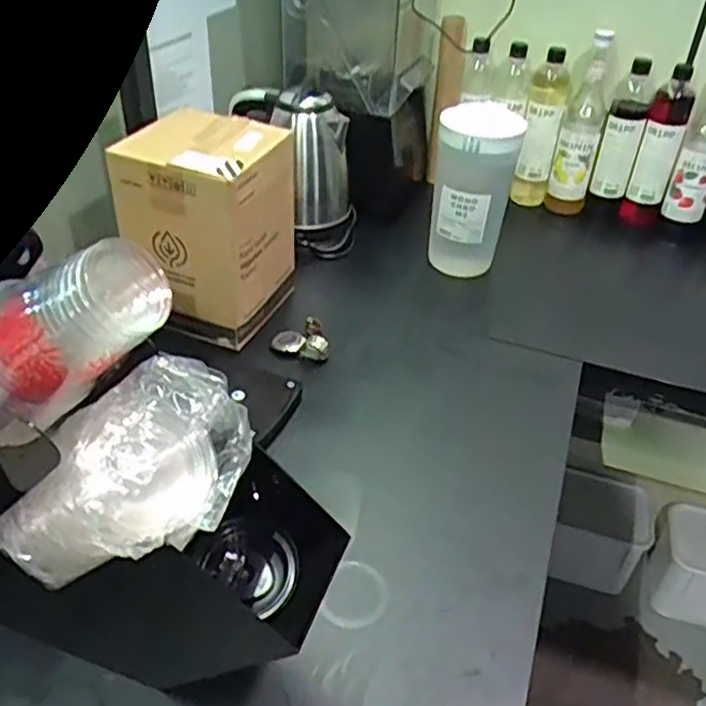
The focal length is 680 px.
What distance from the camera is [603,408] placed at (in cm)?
113.3

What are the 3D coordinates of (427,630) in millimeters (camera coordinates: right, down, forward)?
(68, 253, 623)

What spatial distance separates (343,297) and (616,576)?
3.539 ft

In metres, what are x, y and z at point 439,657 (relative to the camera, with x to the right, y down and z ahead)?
(0.076, 0.269, 0.604)

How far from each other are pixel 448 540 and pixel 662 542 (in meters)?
1.110

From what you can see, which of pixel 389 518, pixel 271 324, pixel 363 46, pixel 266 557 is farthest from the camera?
pixel 363 46

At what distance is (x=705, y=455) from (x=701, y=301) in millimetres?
299

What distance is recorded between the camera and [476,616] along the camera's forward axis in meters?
0.640

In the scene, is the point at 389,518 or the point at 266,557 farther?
the point at 389,518

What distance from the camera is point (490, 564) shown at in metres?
0.701

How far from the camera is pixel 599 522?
159.1 centimetres

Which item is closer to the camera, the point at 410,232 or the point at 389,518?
the point at 389,518

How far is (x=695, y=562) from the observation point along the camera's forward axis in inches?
61.31

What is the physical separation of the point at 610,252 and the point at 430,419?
1.884 feet

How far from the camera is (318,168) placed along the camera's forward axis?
1055 millimetres

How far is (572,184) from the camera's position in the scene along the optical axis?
115.4cm

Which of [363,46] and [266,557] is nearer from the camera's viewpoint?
[266,557]

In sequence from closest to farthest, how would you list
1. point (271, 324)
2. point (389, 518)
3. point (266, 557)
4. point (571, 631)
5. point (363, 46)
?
1. point (266, 557)
2. point (389, 518)
3. point (271, 324)
4. point (363, 46)
5. point (571, 631)

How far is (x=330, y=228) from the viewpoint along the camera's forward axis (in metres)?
1.093

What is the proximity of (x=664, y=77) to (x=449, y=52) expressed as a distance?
12.67 inches

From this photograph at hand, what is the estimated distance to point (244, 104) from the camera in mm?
1025

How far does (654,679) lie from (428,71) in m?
1.389

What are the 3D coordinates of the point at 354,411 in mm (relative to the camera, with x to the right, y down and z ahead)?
(2, 73, 856)
